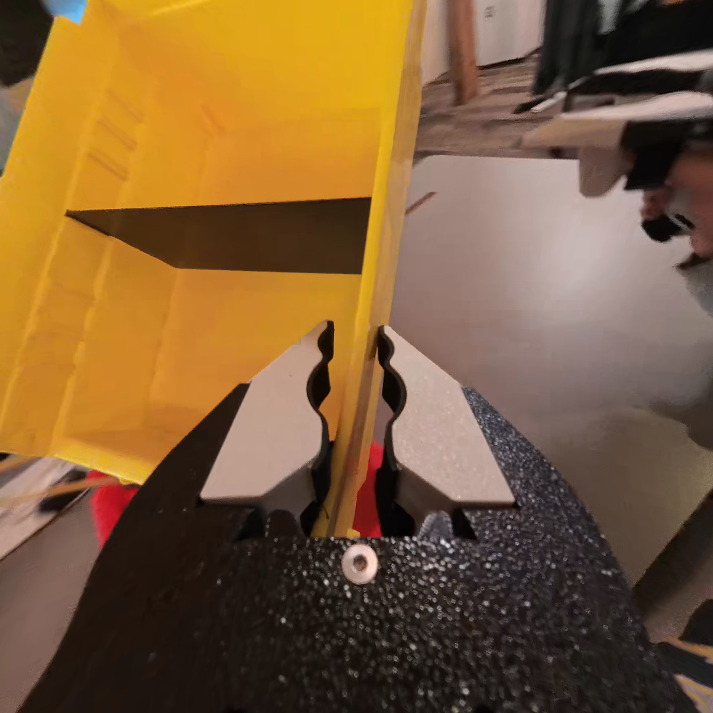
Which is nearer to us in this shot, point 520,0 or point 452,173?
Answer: point 452,173
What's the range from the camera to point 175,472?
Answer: ~68 millimetres
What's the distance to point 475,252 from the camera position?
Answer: ~496 millimetres
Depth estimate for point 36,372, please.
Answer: ~182 millimetres
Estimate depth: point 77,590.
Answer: ~365 millimetres
